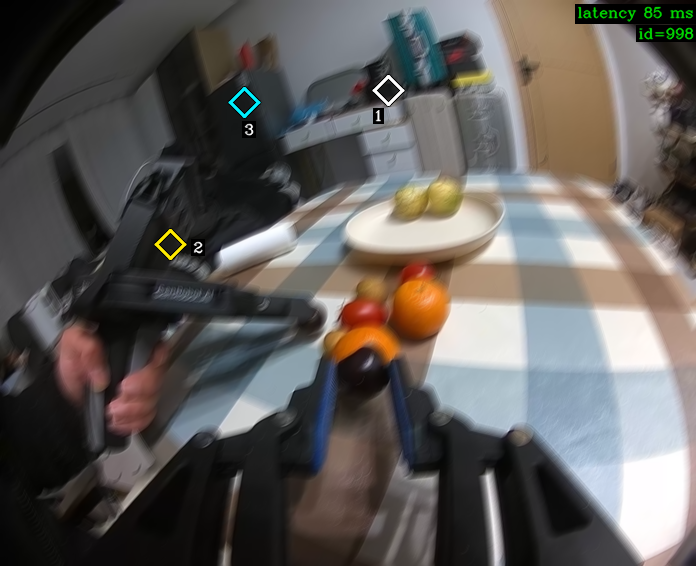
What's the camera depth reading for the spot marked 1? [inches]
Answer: Approx. 53.2 inches.
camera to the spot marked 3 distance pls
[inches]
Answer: Approx. 60.7 inches.
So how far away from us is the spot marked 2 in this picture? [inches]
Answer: Approx. 6.4 inches.
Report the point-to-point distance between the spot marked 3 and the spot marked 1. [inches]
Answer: Approx. 45.3 inches.
